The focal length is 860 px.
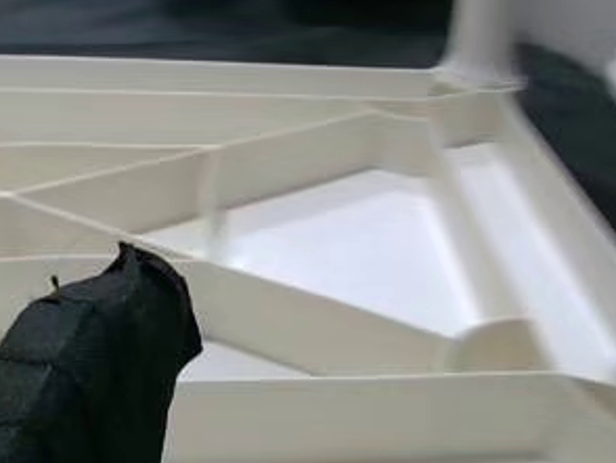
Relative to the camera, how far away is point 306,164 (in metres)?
0.404

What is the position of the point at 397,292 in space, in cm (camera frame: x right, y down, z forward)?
(3.4, 2.3, 32.7)

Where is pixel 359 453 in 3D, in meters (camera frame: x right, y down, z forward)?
(0.014, 0.059, 0.233)

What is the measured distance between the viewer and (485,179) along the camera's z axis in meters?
0.415

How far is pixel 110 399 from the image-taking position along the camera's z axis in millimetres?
82

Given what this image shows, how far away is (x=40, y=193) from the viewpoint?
1.118 ft

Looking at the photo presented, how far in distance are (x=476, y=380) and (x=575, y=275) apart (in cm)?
12.5

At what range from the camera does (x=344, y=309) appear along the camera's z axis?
0.890 ft

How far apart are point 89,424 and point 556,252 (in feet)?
1.000

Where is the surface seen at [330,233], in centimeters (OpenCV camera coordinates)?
(1.0, 0.1, 37.0)

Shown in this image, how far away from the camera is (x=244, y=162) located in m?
0.381

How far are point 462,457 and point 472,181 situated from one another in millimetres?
198

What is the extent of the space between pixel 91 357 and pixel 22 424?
0.011 meters

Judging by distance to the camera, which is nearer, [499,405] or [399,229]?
[499,405]

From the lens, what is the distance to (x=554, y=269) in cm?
34.6

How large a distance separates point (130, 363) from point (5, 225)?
25.3cm

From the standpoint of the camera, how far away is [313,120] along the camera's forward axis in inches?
17.64

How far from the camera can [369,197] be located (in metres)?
0.404

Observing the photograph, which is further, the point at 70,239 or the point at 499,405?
the point at 70,239
